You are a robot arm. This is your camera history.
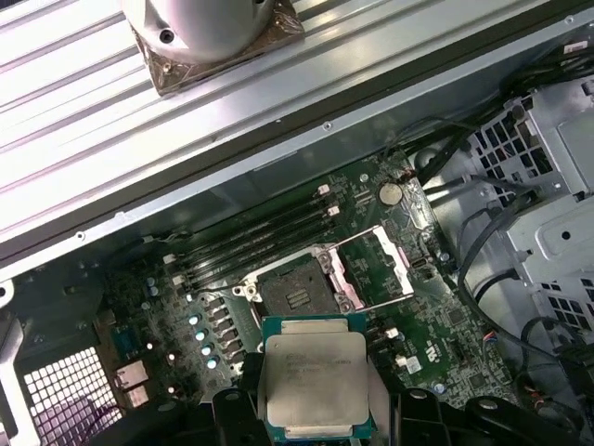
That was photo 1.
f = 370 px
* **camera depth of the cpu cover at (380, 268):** 329 mm
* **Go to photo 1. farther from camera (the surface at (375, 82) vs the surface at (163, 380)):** the surface at (163, 380)
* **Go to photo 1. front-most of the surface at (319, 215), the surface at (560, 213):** the surface at (560, 213)
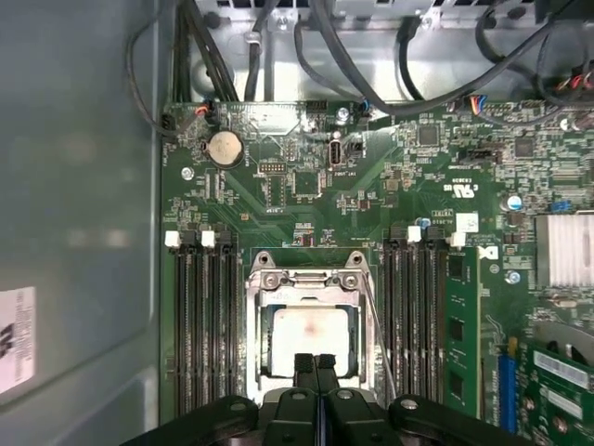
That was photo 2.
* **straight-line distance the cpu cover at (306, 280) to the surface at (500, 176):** 133 mm
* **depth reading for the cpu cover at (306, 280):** 214 mm
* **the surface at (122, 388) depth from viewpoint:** 181 mm
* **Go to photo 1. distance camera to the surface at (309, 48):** 370 mm
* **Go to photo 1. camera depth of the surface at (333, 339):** 156 mm
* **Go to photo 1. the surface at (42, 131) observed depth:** 369 mm
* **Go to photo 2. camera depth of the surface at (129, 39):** 187 mm
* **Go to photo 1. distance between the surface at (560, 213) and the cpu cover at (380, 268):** 140 mm
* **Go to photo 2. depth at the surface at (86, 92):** 152 mm
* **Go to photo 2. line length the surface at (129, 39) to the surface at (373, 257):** 177 mm
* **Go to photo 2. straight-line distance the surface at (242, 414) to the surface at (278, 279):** 116 mm
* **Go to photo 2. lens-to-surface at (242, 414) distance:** 102 mm
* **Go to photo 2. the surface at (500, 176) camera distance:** 221 mm
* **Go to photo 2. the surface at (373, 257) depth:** 220 mm
